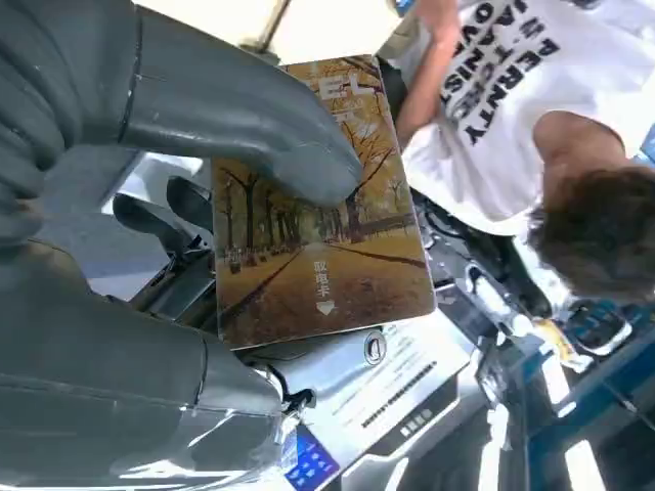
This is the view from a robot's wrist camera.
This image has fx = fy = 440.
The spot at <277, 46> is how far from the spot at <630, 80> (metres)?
0.535 m

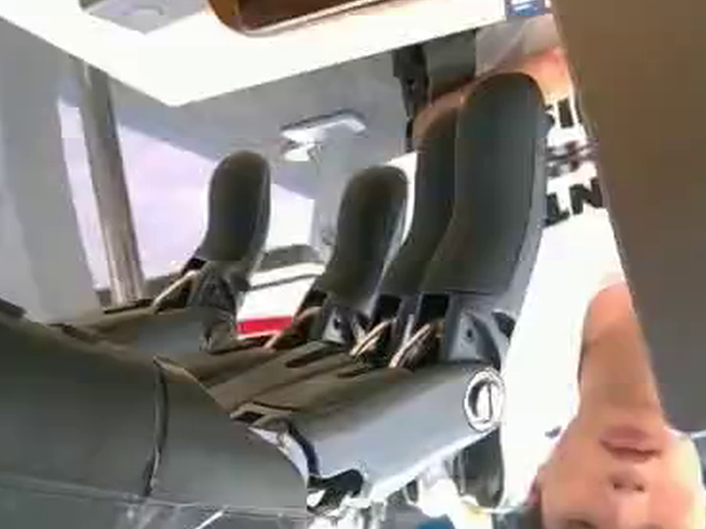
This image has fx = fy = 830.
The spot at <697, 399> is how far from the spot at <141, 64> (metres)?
0.438 m

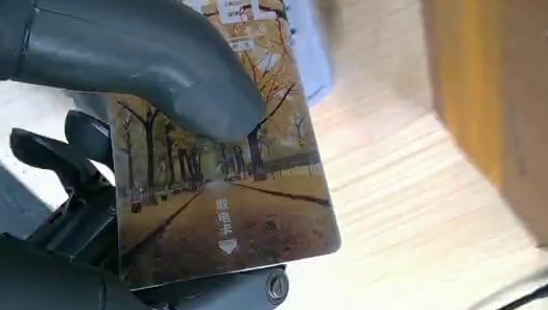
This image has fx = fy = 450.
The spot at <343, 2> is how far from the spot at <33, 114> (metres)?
0.131 m

